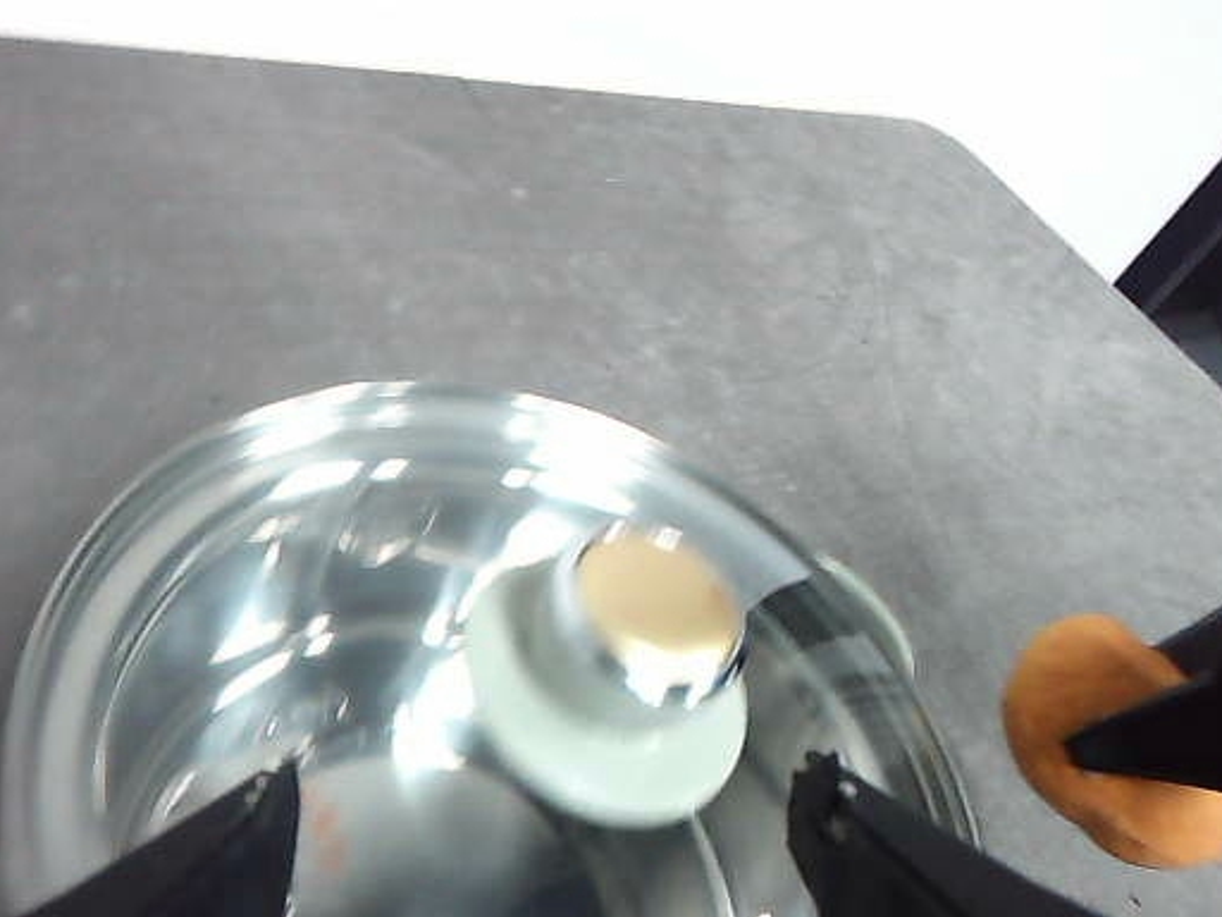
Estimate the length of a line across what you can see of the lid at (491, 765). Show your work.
True size ≈ 24.5 cm
Edge pixels: (6, 760), (949, 770)
Apparent size = √((949 - 6)² + (770 - 760)²) = 943 px
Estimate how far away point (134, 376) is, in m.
0.480
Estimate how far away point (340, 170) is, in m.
0.641
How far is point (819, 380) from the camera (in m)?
0.689
